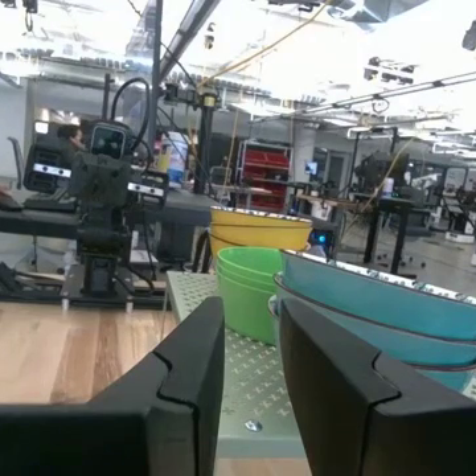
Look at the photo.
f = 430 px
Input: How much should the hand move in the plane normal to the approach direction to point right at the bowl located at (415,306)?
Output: Right by 90 millimeters, down by 47 millimeters.
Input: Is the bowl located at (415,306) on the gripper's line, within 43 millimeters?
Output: No.
